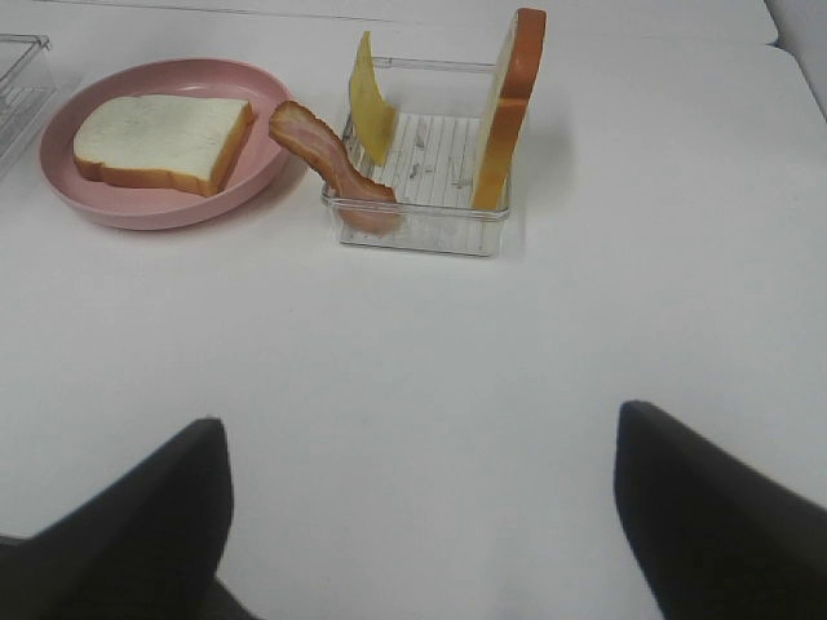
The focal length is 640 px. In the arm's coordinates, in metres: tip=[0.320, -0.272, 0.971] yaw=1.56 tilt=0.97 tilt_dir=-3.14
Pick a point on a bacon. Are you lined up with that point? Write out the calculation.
Bacon: pixel (297, 129)
Going straight down, the gripper lands: below the image
Offset right in the image ≈ -0.075 m
Offset up in the image ≈ 0.301 m
Image right, in the arm's axes = (cos(yaw), sin(yaw)) = (cos(1.56), sin(1.56)) = (0.011, 1.000)
Image up, in the arm's axes = (-sin(yaw), cos(yaw)) = (-1.000, 0.011)
Move = offset right * image right + offset up * image up = -0.075 * (0.011, 1.000) + 0.301 * (-1.000, 0.011) = (-0.302, -0.072) m
New position = tip + move = (0.320, -0.272) + (-0.302, -0.072) = (0.018, -0.344) m
Distance to move = sqrt((-0.302)^2 + (-0.072)^2) = 0.310 m
Lined up (within 0.02 m)? 0.310 >= 0.02, so no
